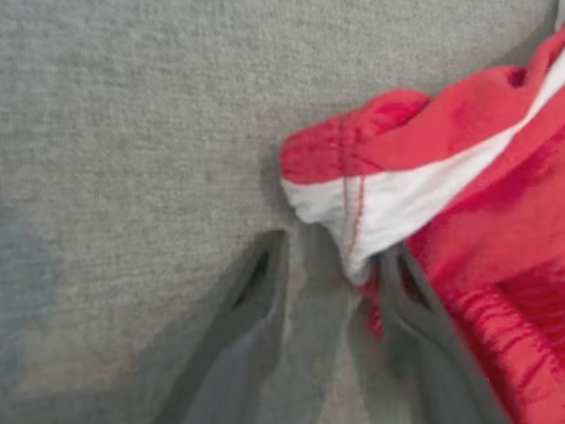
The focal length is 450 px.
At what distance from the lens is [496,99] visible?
10.3cm

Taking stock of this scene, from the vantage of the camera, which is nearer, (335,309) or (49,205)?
(49,205)

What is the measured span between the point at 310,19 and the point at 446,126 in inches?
1.58

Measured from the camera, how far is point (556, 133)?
0.405ft

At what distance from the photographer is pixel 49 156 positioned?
7.6cm

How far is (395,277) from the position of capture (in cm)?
8.8

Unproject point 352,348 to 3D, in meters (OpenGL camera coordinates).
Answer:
(0.016, -0.032, -0.105)

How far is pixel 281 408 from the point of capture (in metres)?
0.094

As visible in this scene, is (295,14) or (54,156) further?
(295,14)

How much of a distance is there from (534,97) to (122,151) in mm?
99

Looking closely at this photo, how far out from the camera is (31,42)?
0.251 ft

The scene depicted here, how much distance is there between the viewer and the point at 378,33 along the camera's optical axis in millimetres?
116

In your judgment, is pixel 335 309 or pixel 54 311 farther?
pixel 335 309

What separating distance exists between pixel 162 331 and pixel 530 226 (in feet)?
0.291

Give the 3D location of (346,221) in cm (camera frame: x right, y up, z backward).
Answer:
(1.3, -0.2, -9.4)

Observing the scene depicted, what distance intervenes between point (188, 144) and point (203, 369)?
0.042m

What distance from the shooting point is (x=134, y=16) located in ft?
0.280

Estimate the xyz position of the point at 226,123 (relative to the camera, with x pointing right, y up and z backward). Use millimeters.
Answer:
(-11, 18, -92)

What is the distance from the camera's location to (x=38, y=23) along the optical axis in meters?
0.077

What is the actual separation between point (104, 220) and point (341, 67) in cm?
6.5

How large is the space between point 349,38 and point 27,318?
9.1cm
